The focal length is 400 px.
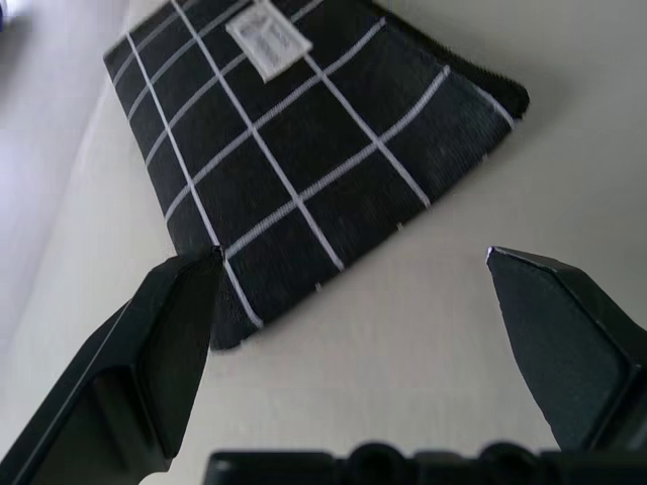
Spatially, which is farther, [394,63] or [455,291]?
[394,63]

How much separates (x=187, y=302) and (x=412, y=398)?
7.4 cm

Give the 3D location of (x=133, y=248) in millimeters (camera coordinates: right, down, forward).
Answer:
(-93, 1, 197)

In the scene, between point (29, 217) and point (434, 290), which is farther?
point (29, 217)

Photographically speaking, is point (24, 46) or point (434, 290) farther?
point (24, 46)

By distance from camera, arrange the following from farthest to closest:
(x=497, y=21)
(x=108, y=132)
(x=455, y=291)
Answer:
(x=108, y=132) > (x=497, y=21) > (x=455, y=291)

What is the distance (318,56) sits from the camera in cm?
16.4

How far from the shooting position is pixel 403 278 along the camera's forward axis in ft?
0.42

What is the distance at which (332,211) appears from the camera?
0.14 m

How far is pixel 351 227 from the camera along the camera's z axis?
135 mm

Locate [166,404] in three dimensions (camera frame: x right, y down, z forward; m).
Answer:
(-0.027, 0.027, 0.068)

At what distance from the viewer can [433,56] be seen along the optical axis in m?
0.14

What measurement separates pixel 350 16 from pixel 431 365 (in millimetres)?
140

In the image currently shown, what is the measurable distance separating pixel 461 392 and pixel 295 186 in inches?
3.44

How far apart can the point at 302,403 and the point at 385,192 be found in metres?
0.07

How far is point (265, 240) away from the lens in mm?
145

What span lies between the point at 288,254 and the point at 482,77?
0.09 m

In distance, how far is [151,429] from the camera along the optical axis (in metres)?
0.07

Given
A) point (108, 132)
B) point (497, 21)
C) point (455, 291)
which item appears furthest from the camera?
point (108, 132)

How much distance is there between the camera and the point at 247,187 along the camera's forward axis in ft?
0.51

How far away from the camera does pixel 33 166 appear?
0.910 ft

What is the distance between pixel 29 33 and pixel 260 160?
38.1 cm

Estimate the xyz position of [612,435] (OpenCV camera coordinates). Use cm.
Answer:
(4.7, 3.1, 6.3)
